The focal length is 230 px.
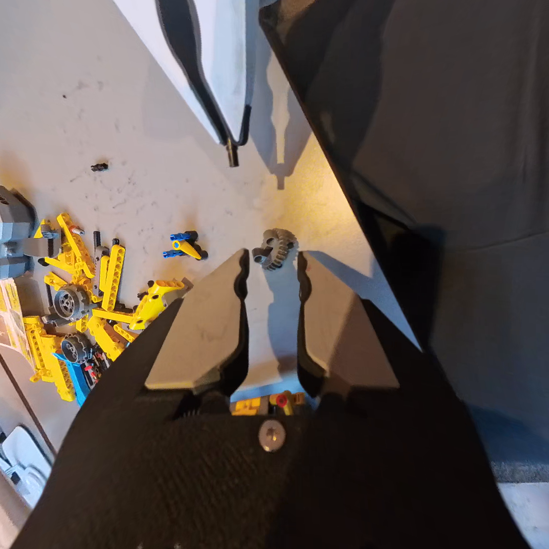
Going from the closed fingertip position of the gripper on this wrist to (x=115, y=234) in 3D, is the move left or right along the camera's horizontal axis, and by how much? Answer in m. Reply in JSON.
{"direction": "left", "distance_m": 0.154}

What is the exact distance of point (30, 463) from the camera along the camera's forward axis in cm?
43.3

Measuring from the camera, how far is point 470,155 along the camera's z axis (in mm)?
184

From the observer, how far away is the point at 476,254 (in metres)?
0.204

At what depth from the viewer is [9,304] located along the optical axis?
32.9 centimetres

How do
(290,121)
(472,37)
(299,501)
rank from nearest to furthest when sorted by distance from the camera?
(299,501) → (290,121) → (472,37)

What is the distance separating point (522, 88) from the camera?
0.161 metres

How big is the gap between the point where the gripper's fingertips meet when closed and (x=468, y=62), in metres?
0.201

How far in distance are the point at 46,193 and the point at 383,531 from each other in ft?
1.176

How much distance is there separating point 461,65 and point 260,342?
0.260m

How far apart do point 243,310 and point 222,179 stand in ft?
0.384

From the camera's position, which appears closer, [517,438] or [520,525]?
[517,438]

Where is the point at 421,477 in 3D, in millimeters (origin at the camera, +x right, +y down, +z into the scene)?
(28, 39, 44)

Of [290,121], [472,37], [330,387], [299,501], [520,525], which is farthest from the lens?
[520,525]

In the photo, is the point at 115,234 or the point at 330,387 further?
the point at 115,234

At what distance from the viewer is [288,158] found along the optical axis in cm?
15.0

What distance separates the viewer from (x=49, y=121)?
8.69 inches

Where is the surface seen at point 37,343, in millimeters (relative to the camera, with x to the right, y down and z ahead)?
(-307, 89, 299)

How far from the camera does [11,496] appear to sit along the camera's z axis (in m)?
0.332

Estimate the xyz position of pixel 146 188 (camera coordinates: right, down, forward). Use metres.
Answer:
(-0.109, -0.073, 0.197)

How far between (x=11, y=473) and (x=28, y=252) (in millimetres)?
540

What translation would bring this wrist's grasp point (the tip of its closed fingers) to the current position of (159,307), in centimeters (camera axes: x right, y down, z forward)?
(-9.6, 4.3, 4.2)

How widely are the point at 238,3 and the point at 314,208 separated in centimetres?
9.7

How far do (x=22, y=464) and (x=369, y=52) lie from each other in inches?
32.92

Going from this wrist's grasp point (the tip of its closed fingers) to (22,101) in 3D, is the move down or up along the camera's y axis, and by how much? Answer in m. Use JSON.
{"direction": "up", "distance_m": 0.157}

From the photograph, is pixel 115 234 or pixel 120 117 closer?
pixel 120 117

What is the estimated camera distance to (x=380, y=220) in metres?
0.240
